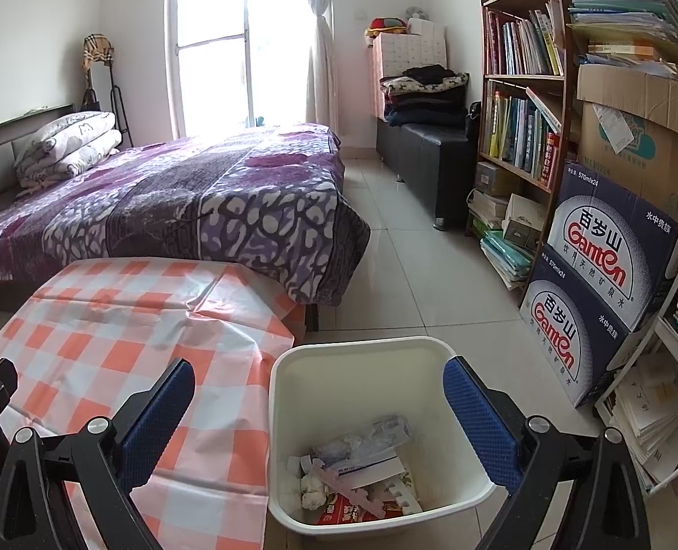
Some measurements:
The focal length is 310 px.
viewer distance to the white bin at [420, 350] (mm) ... 377
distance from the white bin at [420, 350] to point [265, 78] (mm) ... 2598
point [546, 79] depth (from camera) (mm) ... 546
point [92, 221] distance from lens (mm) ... 566
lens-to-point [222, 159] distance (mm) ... 888
